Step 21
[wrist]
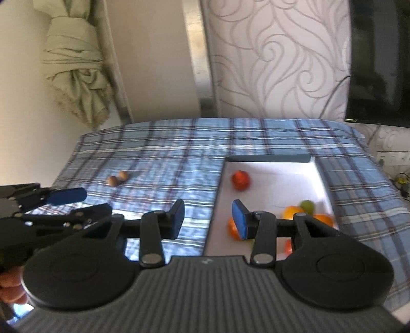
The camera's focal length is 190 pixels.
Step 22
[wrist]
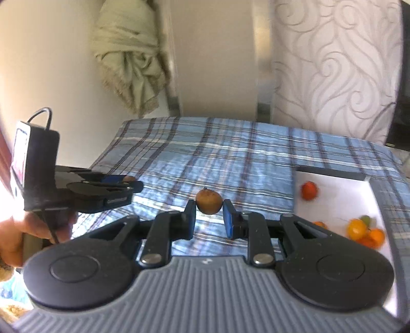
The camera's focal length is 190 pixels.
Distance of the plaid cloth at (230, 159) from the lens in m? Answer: 0.440 m
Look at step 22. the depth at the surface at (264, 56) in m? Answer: 0.498 m
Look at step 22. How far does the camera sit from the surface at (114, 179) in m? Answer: 0.260 m
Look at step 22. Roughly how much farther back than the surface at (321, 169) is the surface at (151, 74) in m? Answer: 0.272 m
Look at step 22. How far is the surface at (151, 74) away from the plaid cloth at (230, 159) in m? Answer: 0.413 m
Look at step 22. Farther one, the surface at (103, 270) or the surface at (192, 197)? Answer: The surface at (192, 197)
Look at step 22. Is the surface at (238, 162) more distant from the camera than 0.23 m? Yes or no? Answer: Yes
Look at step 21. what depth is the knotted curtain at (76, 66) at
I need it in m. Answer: 0.477 m
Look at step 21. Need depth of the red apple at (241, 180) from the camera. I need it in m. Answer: 0.311 m
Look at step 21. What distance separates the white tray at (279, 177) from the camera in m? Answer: 0.331 m
